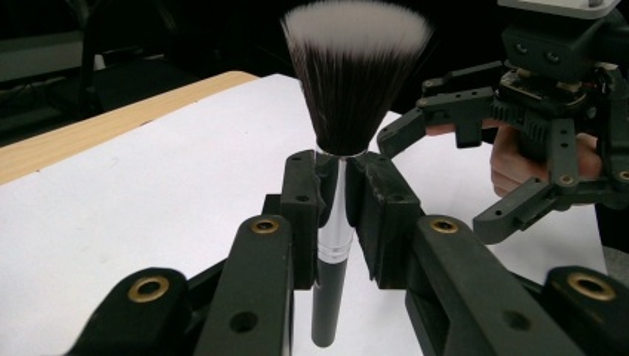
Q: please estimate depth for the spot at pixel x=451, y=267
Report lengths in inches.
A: Around 2.4 inches.
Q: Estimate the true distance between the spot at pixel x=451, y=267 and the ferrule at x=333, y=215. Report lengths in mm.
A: Around 48 millimeters.
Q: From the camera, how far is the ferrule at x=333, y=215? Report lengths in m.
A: Around 0.104 meters.
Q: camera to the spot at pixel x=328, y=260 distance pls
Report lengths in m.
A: Around 0.120 meters.
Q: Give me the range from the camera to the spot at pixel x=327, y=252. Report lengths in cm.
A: Around 11.7 centimeters.
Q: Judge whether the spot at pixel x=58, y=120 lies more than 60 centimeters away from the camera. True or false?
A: True.
